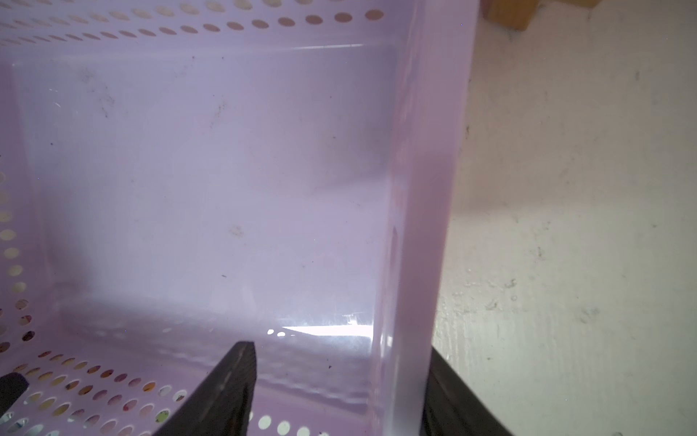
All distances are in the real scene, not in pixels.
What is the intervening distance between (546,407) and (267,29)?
26.6cm

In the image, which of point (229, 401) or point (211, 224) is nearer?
point (229, 401)

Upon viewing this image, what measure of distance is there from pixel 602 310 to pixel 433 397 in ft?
0.419

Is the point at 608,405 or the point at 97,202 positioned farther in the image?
the point at 97,202

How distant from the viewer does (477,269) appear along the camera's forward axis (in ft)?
0.471

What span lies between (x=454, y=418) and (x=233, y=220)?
16.1cm

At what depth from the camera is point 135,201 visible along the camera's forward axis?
19.4cm

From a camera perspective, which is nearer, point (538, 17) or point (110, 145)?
point (538, 17)

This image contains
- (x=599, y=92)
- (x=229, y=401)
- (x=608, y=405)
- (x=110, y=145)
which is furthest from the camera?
(x=110, y=145)

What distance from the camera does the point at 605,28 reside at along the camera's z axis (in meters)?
0.111

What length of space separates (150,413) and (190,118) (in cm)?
20.5

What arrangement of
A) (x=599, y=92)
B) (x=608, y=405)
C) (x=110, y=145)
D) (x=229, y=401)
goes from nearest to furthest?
(x=229, y=401), (x=599, y=92), (x=608, y=405), (x=110, y=145)

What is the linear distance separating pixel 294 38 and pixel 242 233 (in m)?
0.121

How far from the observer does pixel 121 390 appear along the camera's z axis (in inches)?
7.79

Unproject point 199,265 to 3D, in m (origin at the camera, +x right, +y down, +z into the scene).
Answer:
(-0.108, 0.035, 0.192)

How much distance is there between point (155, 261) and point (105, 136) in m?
0.098

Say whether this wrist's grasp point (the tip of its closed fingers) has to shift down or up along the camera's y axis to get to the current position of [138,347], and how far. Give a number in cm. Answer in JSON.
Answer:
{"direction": "down", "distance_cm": 6.1}

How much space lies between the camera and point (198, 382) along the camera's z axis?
0.198 metres

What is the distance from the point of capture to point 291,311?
0.593 feet

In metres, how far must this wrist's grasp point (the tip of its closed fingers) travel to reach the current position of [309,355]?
0.106

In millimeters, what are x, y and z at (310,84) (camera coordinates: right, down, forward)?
(-16, -73, 145)

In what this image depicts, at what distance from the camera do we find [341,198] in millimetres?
153

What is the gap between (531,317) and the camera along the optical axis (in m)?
0.141

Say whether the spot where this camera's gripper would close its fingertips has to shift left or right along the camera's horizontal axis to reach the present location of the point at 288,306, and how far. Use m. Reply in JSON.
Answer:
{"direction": "left", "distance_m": 0.037}

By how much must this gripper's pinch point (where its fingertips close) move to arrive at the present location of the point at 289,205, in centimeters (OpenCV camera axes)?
(-3.3, -5.8, 6.8)

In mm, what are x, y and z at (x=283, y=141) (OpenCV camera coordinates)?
(-34, -45, 156)

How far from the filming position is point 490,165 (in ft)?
0.434
